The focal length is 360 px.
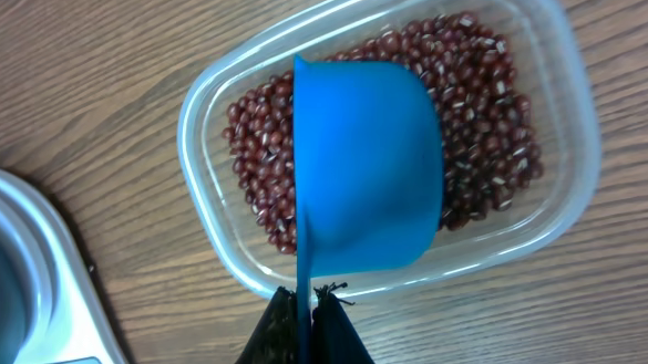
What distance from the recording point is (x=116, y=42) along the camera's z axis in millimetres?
229

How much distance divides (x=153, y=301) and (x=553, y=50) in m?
0.284

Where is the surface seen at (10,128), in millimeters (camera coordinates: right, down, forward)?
(-233, -40, 258)

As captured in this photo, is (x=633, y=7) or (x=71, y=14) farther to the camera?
(x=71, y=14)

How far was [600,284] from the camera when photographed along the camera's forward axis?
8.07 inches

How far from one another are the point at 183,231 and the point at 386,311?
14.7 centimetres

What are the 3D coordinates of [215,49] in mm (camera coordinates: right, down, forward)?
(-67, -82, 218)

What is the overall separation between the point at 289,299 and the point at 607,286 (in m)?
0.209

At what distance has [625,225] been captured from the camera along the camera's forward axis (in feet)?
0.645

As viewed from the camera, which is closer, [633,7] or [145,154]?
[633,7]

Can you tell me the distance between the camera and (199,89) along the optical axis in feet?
0.487

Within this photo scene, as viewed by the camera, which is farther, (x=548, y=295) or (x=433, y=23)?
(x=548, y=295)

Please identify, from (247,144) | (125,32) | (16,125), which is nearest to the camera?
(247,144)

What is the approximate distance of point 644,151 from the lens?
7.39 inches

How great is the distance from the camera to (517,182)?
0.502ft

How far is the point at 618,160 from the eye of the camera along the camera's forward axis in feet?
0.626

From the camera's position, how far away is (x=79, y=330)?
256mm

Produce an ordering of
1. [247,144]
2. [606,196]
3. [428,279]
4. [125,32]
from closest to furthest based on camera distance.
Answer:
1. [428,279]
2. [247,144]
3. [606,196]
4. [125,32]

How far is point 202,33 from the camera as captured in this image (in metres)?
0.217

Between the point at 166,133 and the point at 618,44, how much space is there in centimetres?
25.9

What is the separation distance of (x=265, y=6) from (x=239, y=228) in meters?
0.131

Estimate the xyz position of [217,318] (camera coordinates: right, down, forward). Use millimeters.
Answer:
(-77, 98, 257)

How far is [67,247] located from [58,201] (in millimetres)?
38
